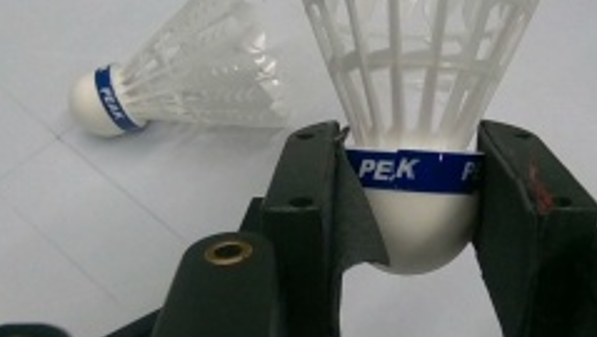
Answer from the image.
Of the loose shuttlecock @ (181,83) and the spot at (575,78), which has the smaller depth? The loose shuttlecock @ (181,83)
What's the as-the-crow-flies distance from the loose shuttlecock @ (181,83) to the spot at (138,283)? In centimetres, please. 7.3 cm
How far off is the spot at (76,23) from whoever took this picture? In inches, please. 10.5 in
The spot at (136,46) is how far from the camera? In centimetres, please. 25.9 cm
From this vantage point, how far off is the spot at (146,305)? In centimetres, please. 19.7 cm
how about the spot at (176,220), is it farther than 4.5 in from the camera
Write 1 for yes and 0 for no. 1
